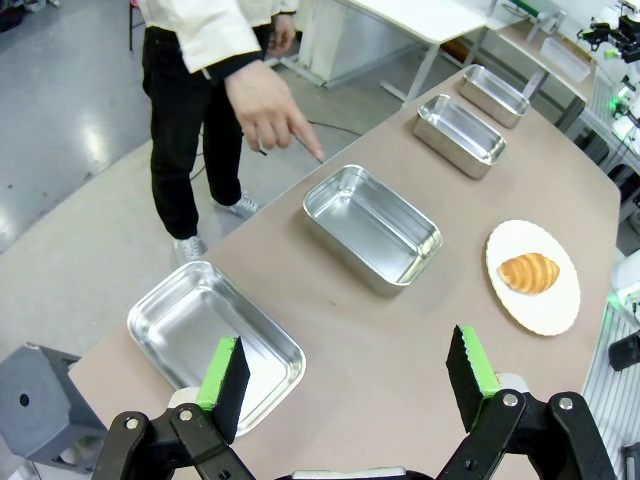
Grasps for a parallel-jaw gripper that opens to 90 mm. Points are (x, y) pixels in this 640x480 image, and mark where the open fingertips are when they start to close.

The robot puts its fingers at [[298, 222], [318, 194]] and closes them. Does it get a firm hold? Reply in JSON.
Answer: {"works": false, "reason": "finger_hits_object"}

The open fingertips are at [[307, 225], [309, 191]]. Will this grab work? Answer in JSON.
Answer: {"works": false, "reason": "finger_hits_object"}

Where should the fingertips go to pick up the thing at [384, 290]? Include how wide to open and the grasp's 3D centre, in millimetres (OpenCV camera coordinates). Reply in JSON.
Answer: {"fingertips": [[288, 201], [328, 214]], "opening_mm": 60, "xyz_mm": [-16, -53, 512]}

